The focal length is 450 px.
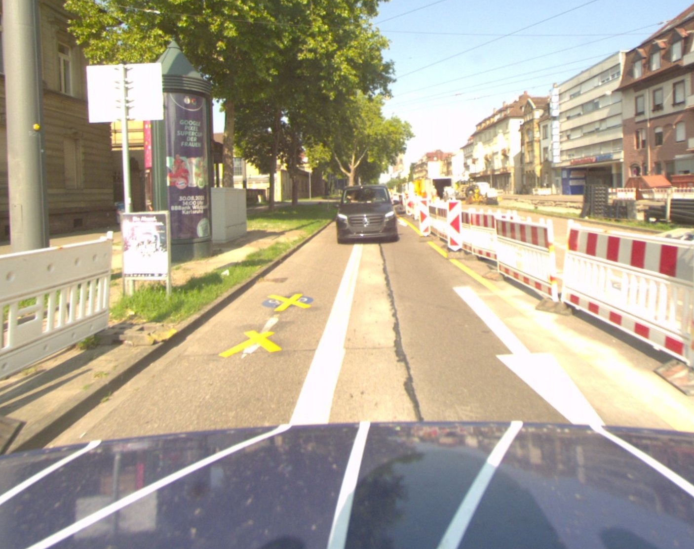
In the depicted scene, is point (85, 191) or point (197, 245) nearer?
point (197, 245)

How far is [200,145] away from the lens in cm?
1056

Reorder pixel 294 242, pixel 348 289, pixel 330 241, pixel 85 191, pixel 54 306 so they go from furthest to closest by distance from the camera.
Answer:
pixel 85 191 > pixel 330 241 > pixel 294 242 > pixel 348 289 > pixel 54 306

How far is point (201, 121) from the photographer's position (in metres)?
10.5

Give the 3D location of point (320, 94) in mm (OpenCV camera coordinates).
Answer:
(-1499, -8340, 19917)

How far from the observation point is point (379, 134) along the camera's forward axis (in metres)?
68.2

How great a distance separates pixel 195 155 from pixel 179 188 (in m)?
0.90

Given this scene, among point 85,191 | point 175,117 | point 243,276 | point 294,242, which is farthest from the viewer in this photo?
point 85,191

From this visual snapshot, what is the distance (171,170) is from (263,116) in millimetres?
24456

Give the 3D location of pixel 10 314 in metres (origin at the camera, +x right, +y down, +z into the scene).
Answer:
(-2.58, 0.27, 3.57)

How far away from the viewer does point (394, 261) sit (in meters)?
11.0

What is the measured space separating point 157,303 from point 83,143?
53.1 feet

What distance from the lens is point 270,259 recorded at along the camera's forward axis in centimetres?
1102

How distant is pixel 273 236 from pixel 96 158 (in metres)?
9.61

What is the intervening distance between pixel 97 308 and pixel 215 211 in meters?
9.25

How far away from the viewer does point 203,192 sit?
10.8 m

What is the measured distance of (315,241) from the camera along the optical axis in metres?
16.5

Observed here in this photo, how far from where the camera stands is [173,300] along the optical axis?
21.2 ft

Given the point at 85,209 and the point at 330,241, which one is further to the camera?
the point at 85,209

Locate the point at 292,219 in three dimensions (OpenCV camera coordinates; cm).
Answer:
(-338, -321, 2554)

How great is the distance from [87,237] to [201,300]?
12.6 m

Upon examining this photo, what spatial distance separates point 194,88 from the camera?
10.1 metres

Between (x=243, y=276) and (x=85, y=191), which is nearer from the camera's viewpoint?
(x=243, y=276)
